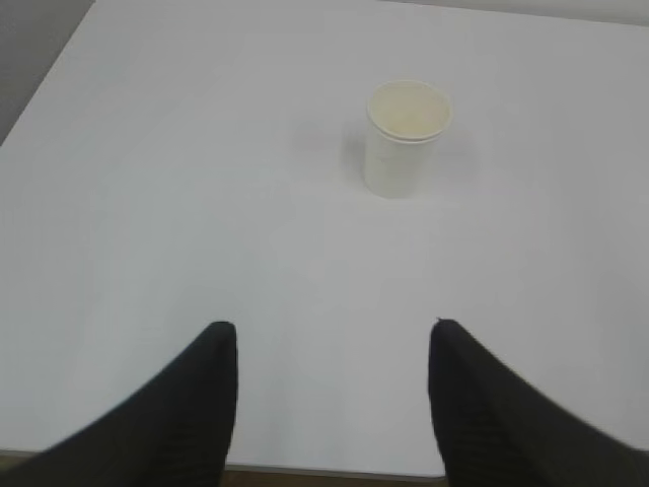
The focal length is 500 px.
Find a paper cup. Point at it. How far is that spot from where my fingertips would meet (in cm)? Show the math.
Where the fingertips would meet: at (333, 358), depth ~ 12.0 cm
Paper cup: at (409, 112), depth ~ 45.2 cm
Forward = object depth - fingertip depth = 45.2 - 12.0 = 33.2 cm
Right of the fingertips ~ 7.4 cm
Down from the fingertips ~ -13.6 cm
Total distance = sqrt(forward**2 + right**2 + down**2) = sqrt(33.2**2 + 7.4**2 + (-13.6)**2) = 36.6 cm
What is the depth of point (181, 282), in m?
0.39
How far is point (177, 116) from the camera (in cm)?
50.8
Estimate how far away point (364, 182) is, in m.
0.47
